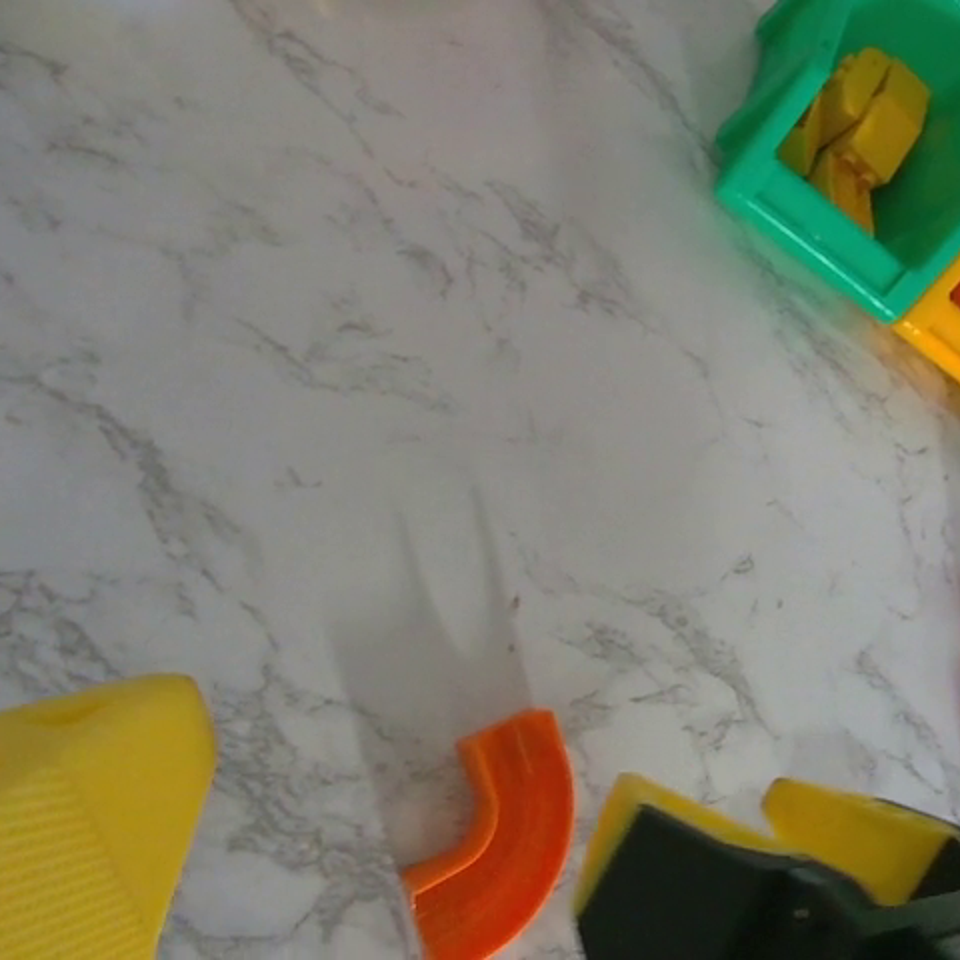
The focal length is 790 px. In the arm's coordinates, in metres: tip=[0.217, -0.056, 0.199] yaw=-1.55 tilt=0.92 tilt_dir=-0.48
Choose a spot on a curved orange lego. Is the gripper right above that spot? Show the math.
Curved orange lego: pixel (481, 891)
Where the gripper would land: (292, 690)
Error right in the image ≈ 0.063 m
Error up in the image ≈ -0.063 m
Image right, in the arm's axes = (cos(yaw), sin(yaw)) = (cos(-1.55), sin(-1.55)) = (0.021, -1.000)
Image up, in the arm's axes = (-sin(yaw), cos(yaw)) = (1.000, 0.021)
Move = error right · image right + error up · image up = 0.063 · (0.021, -1.000) + (-0.063) · (1.000, 0.021) = (-0.062, -0.064) m
Target = tip + move = (0.217, -0.056) + (-0.062, -0.064) = (0.155, -0.120) m
Length of the move = √((-0.062)² + (-0.064)²) = 0.089 m
Lined up (within 0.02 m)? 0.089 ≥ 0.02, so no
